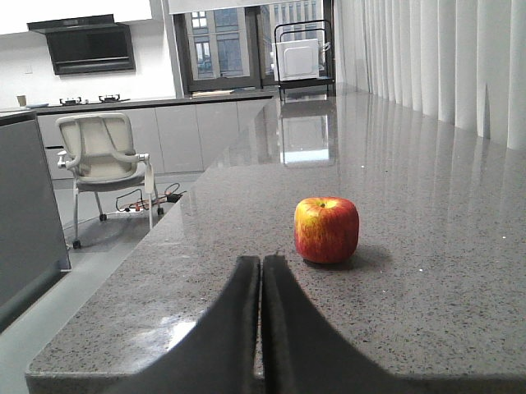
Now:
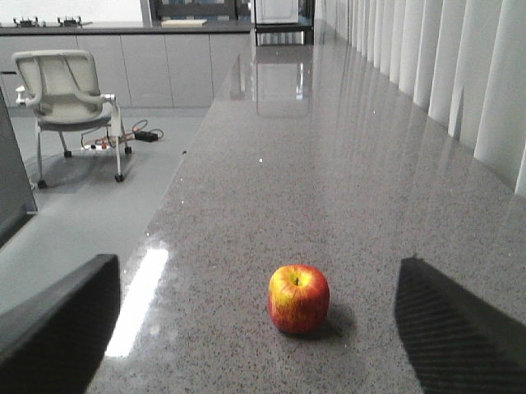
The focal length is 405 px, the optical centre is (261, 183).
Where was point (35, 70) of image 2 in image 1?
[76, 132]
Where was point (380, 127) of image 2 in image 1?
[406, 136]
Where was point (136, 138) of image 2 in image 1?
[168, 200]
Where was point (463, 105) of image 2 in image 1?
[489, 104]
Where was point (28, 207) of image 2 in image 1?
[62, 264]
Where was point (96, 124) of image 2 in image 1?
[130, 183]
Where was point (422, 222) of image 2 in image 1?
[457, 189]
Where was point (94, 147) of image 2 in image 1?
[128, 210]
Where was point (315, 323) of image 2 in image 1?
[345, 248]
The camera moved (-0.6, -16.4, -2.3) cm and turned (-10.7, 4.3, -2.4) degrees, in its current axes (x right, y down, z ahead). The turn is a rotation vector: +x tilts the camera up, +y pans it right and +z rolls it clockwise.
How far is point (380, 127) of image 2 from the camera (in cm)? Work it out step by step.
Same point in image 1: (406, 136)
Lens distortion: small
With the camera's turn undone = (406, 136) rotated by (10.7, -4.3, 2.4) degrees = (381, 65)
Parallax in y = 65 - 127 = -62 px
Pixels from centre = 65 - 183 = -118 px
Depth = (focal length * move down - pixels from centre * move ahead) / parallax = (405 * (-16.4) - (-118) * (-2.3)) / (-62) = (-6642 - 271.4) / (-62) = -6913.4 / (-62) = 111.5 cm
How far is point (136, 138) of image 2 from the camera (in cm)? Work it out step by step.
Same point in image 1: (168, 200)
Lens distortion: small
With the camera's turn undone = (168, 200) rotated by (10.7, -4.3, 2.4) degrees = (135, 119)
Parallax in y = 119 - 138 = -19 px
Pixels from centre = 119 - 183 = -64 px
Depth = (focal length * move down - pixels from centre * move ahead) / parallax = (405 * (-16.4) - (-64) * (-2.3)) / (-19) = (-6642 - 147.2) / (-19) = -6789.2 / (-19) = 357.3 cm
